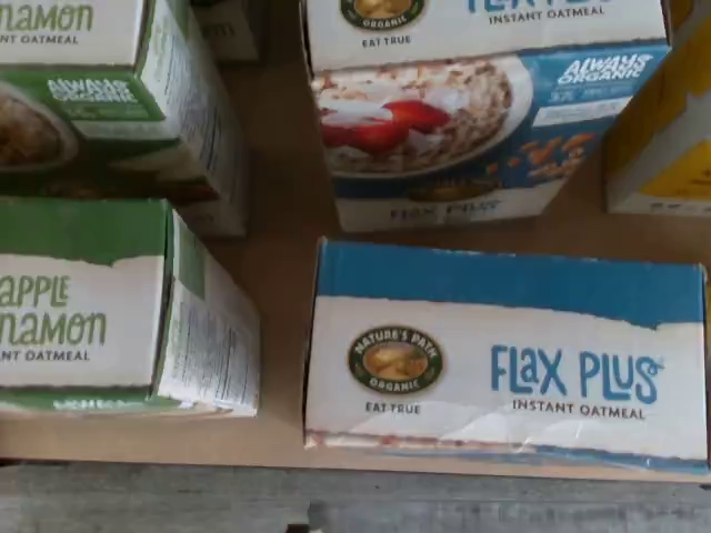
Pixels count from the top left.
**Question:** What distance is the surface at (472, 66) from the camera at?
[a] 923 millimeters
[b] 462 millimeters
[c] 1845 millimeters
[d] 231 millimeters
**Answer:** d

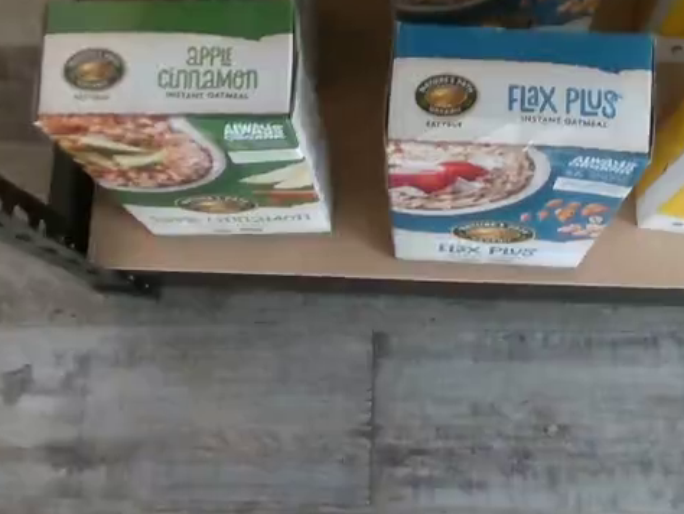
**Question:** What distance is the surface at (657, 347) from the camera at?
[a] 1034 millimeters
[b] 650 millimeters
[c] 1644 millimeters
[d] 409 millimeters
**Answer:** b

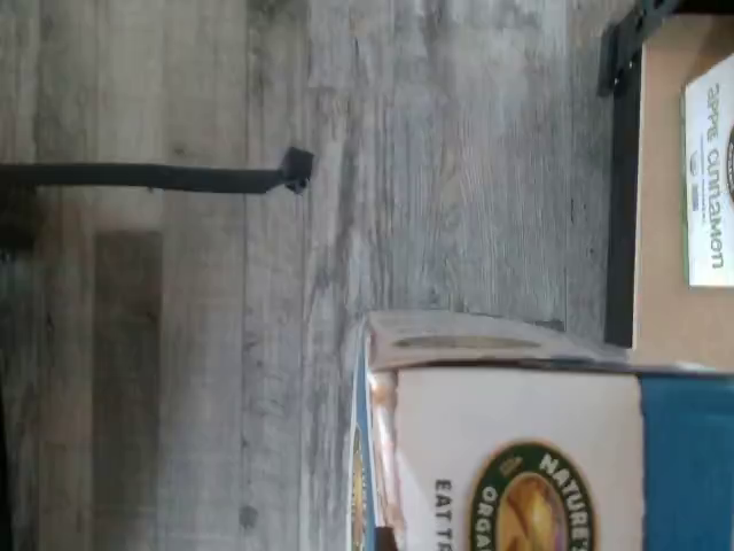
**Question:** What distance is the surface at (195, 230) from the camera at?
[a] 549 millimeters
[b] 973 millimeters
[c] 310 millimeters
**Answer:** a

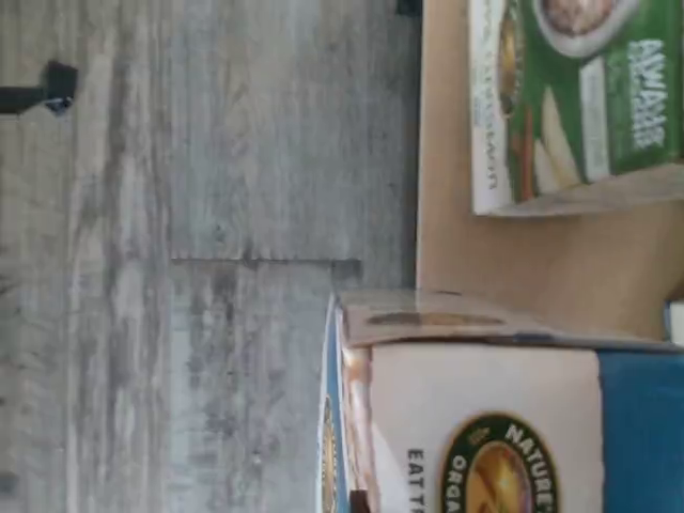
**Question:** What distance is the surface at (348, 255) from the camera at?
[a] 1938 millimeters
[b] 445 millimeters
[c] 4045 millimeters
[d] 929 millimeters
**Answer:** b

